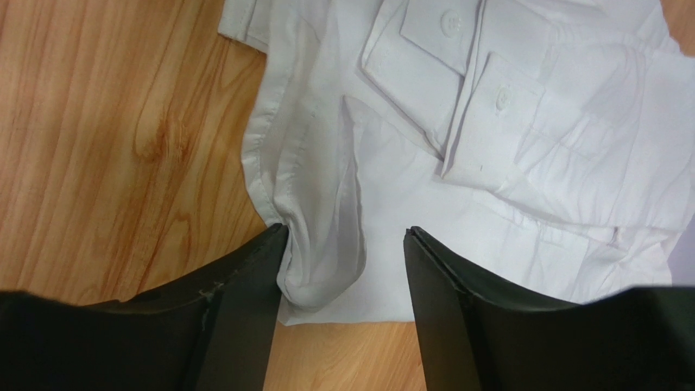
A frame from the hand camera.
### Using depth, how far is the spot at pixel (433,171) from the spot at pixel (403,90) in mm? Tell me briefly.
~48mm

### how far away is the spot at pixel (335,351) from the camera in this shot
(in mm) Tell me briefly.
Around 193mm.

### Distance, the spot at pixel (297,49) to the spot at pixel (335,351) in mm? Tell me briefly.
Around 155mm, point to point.

### How far apart, point to point, are the spot at pixel (573,278) and the spot at pixel (102,150) in mm? Answer in a sentence.
I'd say 319mm.

